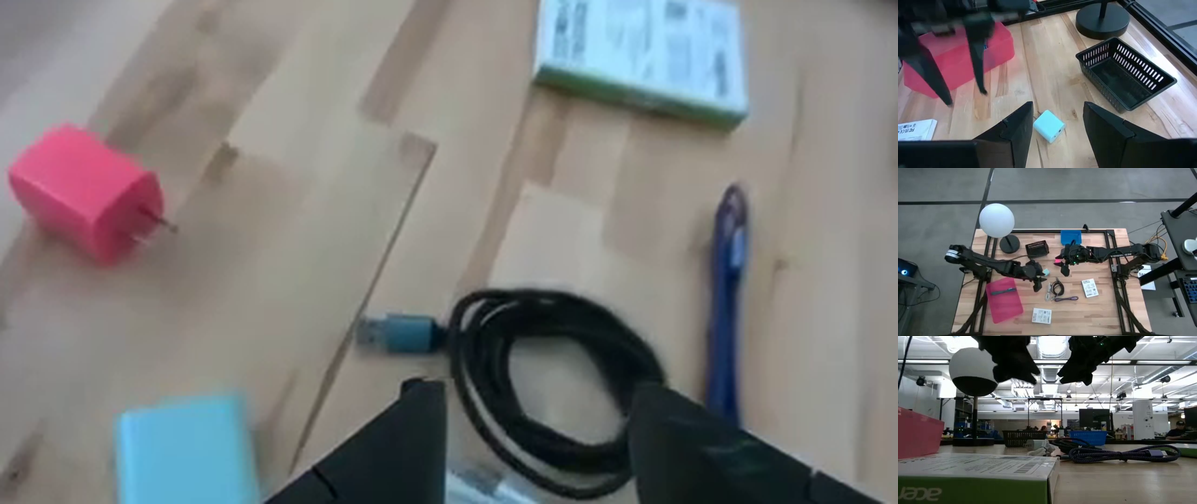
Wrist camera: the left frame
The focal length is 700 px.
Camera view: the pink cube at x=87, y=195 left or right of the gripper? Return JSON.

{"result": "left"}

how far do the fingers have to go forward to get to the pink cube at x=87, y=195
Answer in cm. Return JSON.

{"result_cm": 14.7}

